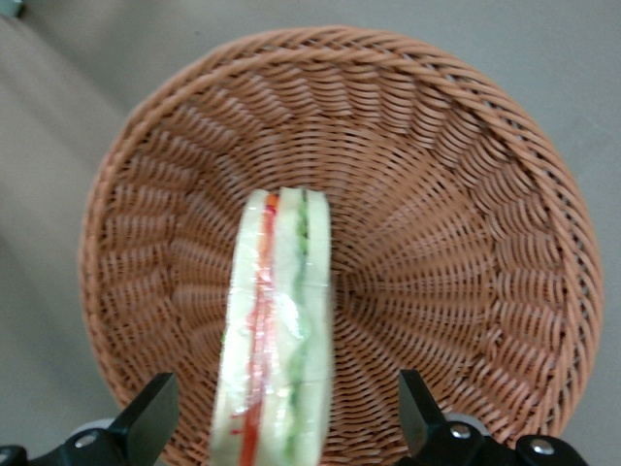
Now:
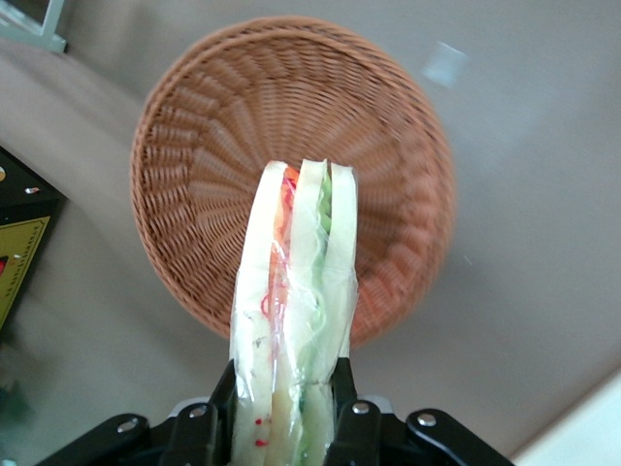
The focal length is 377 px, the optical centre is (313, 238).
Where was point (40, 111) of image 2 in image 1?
out of view
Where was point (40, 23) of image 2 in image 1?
out of view
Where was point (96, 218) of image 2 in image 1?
[27, 259]
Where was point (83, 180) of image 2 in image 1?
[18, 202]
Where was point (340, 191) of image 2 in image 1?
moved
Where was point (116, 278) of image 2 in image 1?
[44, 345]
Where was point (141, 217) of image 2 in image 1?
[89, 288]
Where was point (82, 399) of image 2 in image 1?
out of view
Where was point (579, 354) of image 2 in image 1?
out of view
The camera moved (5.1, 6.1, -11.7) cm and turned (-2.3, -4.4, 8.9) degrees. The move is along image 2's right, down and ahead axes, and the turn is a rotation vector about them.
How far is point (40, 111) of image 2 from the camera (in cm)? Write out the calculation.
Match in image 1: out of view, so can't triangulate
Depth ≈ 42.2 cm
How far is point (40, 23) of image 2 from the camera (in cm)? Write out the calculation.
Match in image 1: out of view, so can't triangulate
Depth ≈ 38.2 cm
